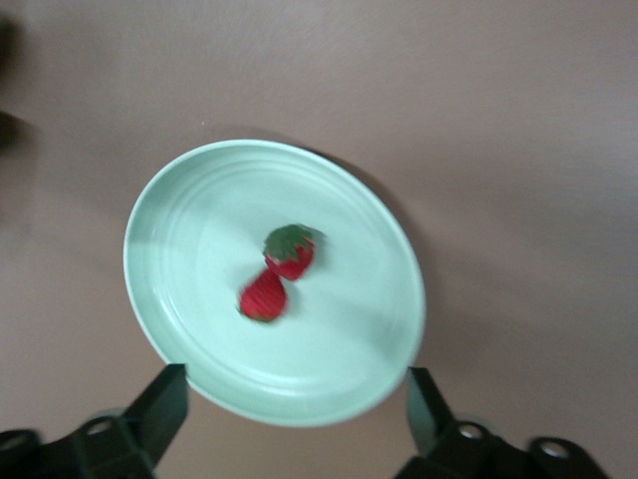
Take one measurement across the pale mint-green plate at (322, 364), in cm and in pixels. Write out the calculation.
Physical size: about 19.8 cm
Edges: (157, 173), (391, 392)
Size in the image = sqrt((391 - 157)^2 + (392 - 173)^2) = 320 px
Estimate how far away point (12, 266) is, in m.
0.326
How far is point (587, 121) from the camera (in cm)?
19.2
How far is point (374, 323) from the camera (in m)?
0.253
